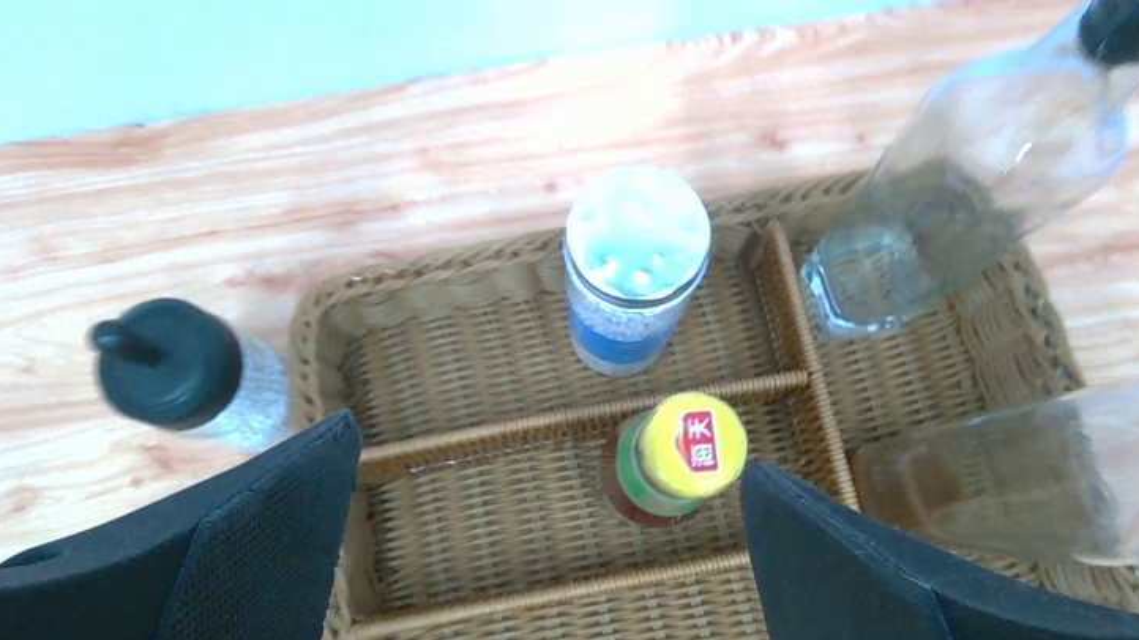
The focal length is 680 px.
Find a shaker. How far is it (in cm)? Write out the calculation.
Pixel: (193, 379)
Endpoints: (174, 430), (213, 315)
Apparent span = √((213 − 174)² + (430 − 315)²) = 121 px
Actual span ≈ 5.8 cm
Distance from the camera = focal length × actual span ÷ apparent span = 680 × 5.8 ÷ 121 = 32.6 cm
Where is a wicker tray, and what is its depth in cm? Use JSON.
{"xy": [546, 629], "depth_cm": 38.0}
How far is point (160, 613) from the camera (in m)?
0.075
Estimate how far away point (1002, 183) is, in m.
0.228
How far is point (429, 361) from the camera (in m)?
0.418
